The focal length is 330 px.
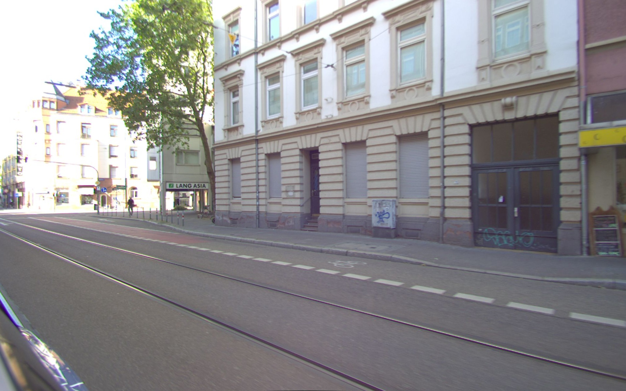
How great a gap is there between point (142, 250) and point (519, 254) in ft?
34.2

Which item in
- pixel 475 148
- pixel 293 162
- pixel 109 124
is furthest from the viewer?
pixel 109 124

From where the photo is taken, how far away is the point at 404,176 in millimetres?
11292

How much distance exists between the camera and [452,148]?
9861mm

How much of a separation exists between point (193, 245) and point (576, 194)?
11.2m

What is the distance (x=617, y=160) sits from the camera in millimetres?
7536

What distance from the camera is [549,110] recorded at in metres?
8.33

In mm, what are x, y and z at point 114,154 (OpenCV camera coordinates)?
(-33872, -6732, 57004)

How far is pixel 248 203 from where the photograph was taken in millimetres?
16285

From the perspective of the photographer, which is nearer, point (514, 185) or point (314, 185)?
point (514, 185)

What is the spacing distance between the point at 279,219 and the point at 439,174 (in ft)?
24.1

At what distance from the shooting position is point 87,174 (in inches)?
2148

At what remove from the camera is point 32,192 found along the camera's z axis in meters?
54.7

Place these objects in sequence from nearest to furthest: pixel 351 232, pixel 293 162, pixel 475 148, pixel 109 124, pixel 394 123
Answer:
pixel 475 148 → pixel 394 123 → pixel 351 232 → pixel 293 162 → pixel 109 124

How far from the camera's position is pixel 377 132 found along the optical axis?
1164 cm

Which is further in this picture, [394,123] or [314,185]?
[314,185]

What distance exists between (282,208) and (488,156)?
8629 mm

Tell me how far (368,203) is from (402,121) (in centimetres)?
307

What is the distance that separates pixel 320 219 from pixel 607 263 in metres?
8.70

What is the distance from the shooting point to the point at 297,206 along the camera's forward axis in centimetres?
1426

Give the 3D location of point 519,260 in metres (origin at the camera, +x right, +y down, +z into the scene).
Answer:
(4.91, 1.50, 7.54)

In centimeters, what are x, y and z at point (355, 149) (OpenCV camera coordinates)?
(183, -170, 1260)

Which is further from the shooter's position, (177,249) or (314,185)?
(314,185)
